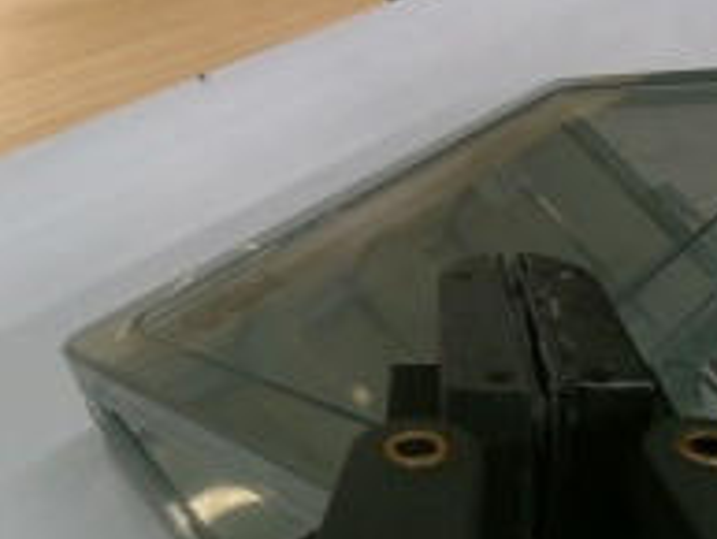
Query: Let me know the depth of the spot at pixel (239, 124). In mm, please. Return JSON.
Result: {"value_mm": 308}
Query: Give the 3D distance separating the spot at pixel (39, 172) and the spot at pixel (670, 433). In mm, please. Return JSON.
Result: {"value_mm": 248}
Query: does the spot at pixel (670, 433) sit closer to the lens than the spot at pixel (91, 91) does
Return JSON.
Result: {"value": true}
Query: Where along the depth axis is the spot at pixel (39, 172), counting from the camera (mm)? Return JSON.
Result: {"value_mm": 276}
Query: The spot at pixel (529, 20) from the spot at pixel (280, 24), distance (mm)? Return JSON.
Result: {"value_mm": 119}
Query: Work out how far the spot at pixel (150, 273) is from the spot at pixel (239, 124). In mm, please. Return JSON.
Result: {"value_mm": 73}
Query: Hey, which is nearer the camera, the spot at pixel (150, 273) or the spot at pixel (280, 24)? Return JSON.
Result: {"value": "spot at pixel (150, 273)"}
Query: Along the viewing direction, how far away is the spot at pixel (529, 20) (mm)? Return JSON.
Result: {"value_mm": 390}
